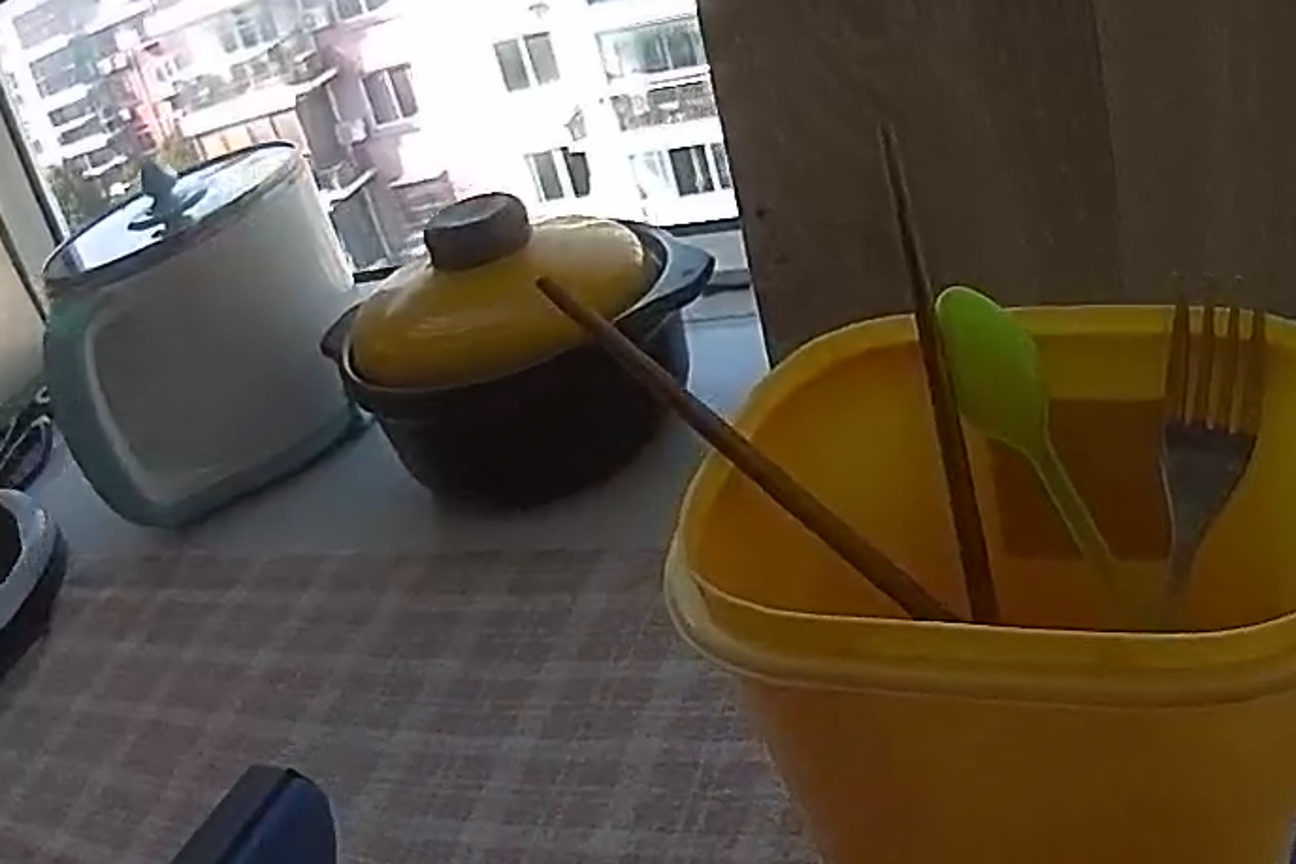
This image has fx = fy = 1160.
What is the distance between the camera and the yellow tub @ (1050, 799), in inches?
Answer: 8.3 in.
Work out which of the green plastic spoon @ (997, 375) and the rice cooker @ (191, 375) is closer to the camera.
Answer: That would be the green plastic spoon.
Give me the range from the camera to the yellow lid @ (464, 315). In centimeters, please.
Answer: It's about 48.5 cm away.
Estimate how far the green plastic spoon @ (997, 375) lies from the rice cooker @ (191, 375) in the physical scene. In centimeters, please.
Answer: I'd say 44.6 cm.
